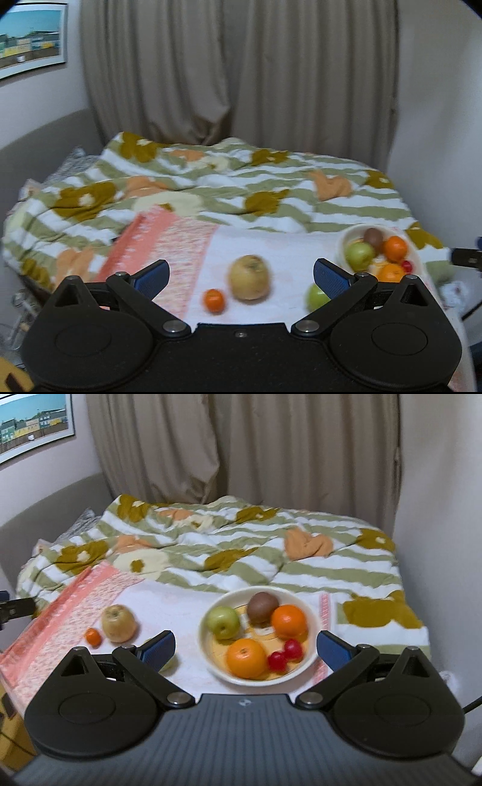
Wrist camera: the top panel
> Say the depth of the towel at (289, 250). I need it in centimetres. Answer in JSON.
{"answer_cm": 43.4}
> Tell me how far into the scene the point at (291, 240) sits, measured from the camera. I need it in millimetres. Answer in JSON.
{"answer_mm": 458}
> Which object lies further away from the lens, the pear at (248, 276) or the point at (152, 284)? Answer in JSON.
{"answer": "pear at (248, 276)"}
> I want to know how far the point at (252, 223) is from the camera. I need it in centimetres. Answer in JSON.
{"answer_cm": 77.9}
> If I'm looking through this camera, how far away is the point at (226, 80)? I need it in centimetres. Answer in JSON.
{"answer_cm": 118.0}
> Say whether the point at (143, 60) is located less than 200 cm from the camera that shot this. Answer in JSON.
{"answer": true}
